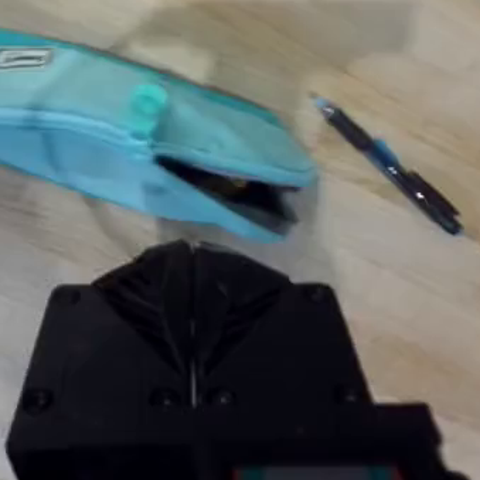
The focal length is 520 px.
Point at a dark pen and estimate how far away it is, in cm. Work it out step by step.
Position in the image: (422, 193)
Opposite edges: (312, 95), (462, 230)
Apparent size = sqrt((462 - 312)**2 + (230 - 95)**2) = 202 px
Physical size ~ 14.2 cm
Depth = focal length * physical size / apparent size = 520 * 14.2 / 202 = 36.6 cm
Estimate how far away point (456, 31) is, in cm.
33.5
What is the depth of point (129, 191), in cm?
30.9
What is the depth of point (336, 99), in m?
0.35
